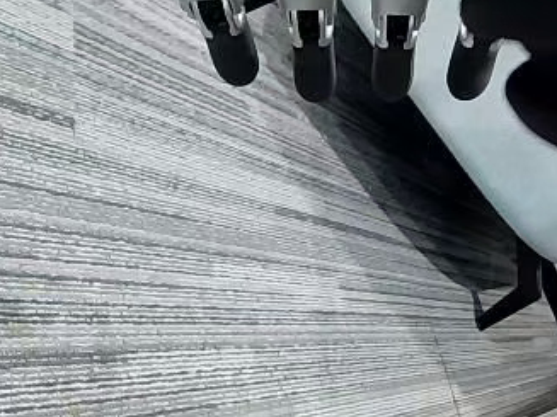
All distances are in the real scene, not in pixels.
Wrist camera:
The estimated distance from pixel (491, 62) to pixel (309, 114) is 526 millimeters.
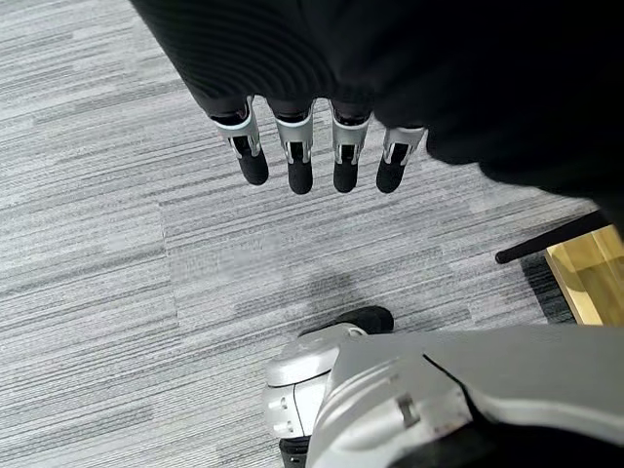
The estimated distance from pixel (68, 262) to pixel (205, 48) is 753 millimeters.
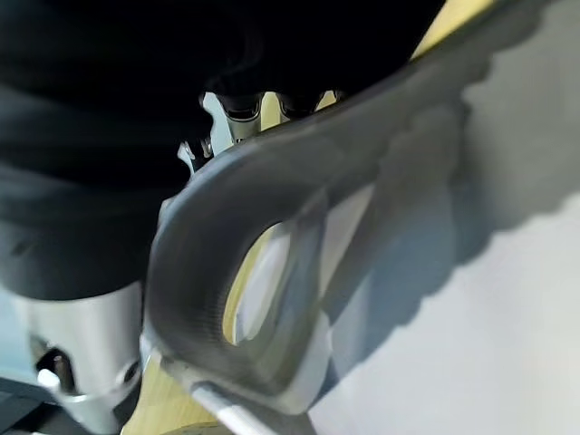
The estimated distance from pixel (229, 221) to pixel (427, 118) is 81 millimeters.
